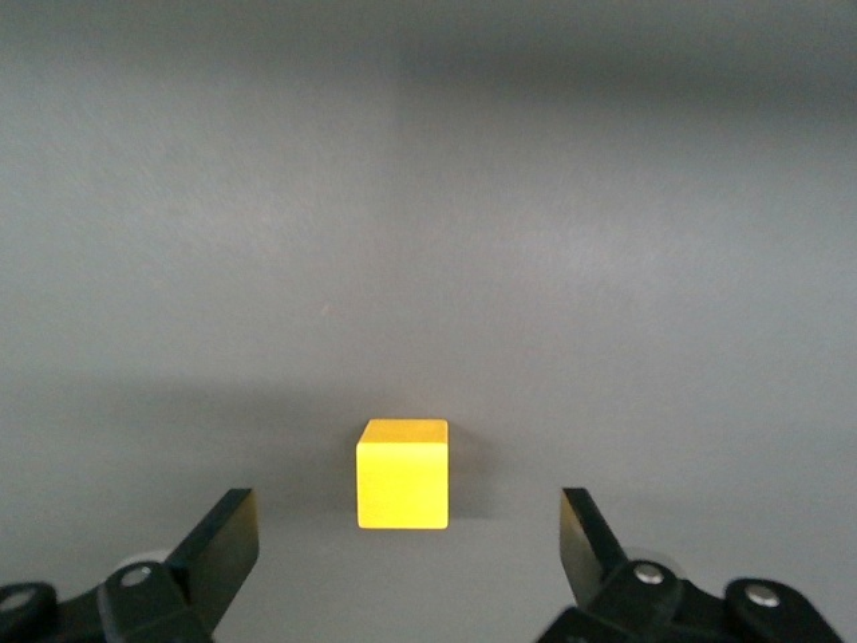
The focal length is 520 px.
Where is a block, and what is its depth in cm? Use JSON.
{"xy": [401, 474], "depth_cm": 28.6}
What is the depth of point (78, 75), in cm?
32.3
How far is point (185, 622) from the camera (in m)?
0.087
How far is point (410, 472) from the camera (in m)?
0.286
